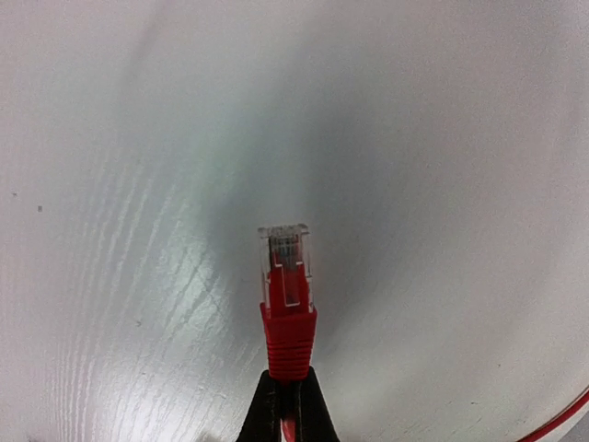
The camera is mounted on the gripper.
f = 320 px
depth at pixel (x=418, y=345): 10 cm.
further back: pixel (x=104, y=412) or pixel (x=63, y=138): Pixel (x=104, y=412).
distance from camera to pixel (x=272, y=318): 7 cm.
camera-to-pixel (x=287, y=278) distance: 7 cm.
pixel (x=97, y=54) range from camera: 7 cm.
est. distance pixel (x=418, y=345) to pixel (x=221, y=278): 7 cm.
